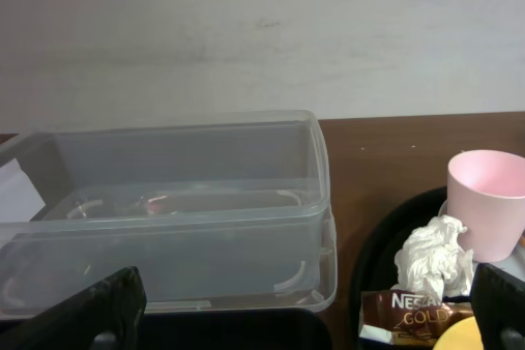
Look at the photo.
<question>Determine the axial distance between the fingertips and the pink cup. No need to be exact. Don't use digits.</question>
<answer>eight inches</answer>
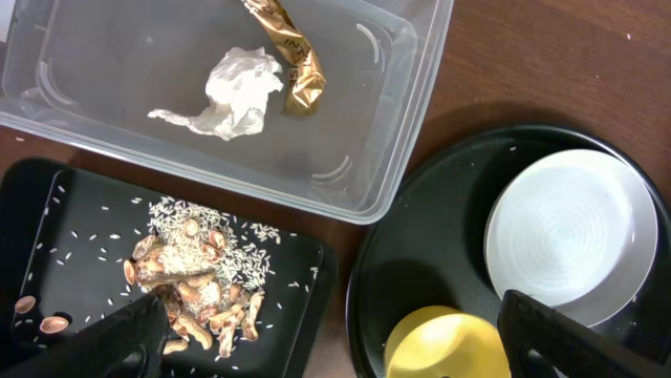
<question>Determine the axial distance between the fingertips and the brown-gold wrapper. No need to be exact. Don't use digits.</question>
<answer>nine inches</answer>
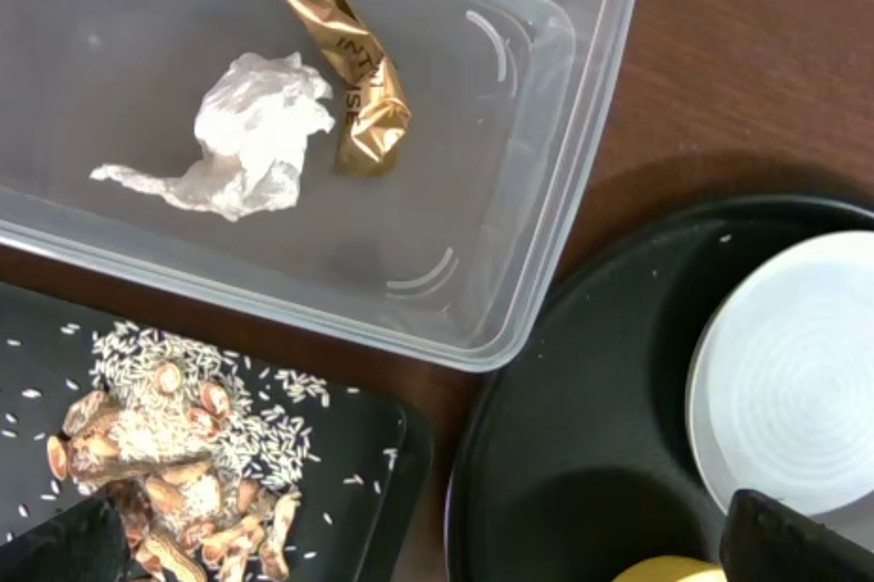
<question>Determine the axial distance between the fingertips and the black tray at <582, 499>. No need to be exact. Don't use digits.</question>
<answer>eight inches</answer>
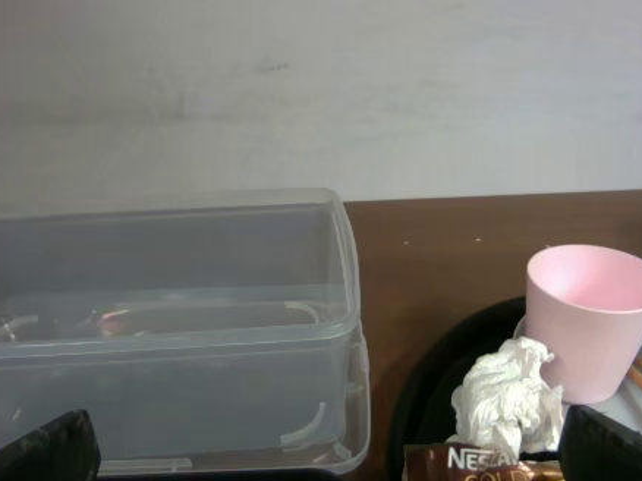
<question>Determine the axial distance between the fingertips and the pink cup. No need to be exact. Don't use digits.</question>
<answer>eight inches</answer>
